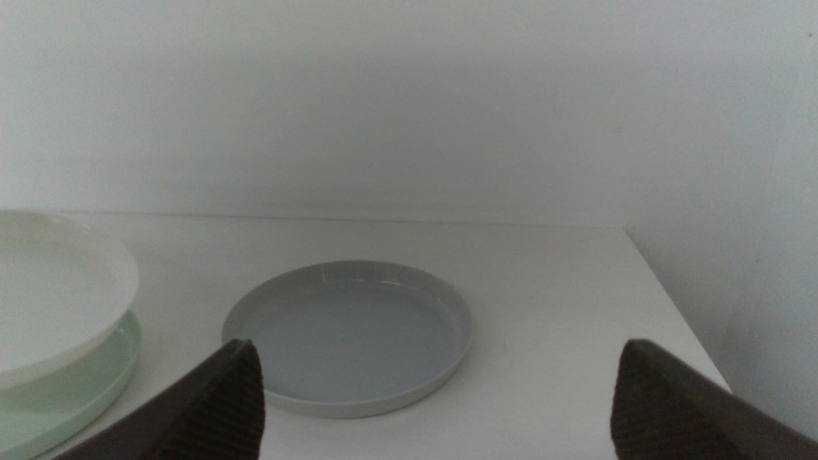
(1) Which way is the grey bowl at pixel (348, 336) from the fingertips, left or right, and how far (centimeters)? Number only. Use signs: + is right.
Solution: -5.3
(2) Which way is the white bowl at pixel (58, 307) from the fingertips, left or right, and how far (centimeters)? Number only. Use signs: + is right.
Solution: -28.1
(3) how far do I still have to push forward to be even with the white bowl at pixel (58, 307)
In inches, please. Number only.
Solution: 11.9
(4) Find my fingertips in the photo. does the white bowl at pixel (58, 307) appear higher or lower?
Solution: higher
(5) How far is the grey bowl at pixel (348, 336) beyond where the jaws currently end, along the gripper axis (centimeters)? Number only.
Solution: 29.1
